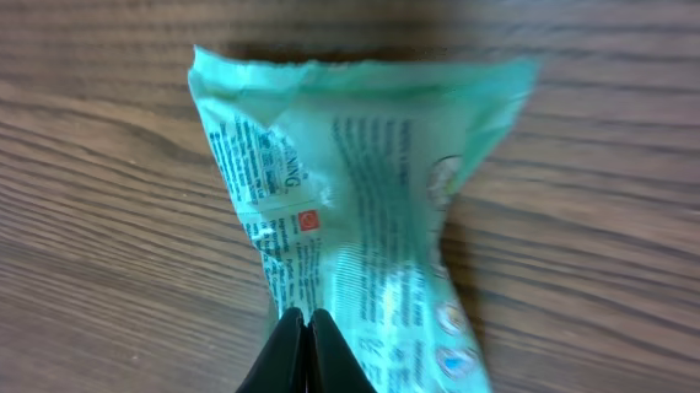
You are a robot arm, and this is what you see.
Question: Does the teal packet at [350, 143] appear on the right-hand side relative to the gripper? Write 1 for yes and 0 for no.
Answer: 1

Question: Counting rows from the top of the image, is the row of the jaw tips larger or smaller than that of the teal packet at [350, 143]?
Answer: larger

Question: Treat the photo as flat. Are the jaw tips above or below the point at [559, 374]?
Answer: above

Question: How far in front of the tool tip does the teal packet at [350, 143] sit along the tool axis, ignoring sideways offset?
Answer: 0.043 m

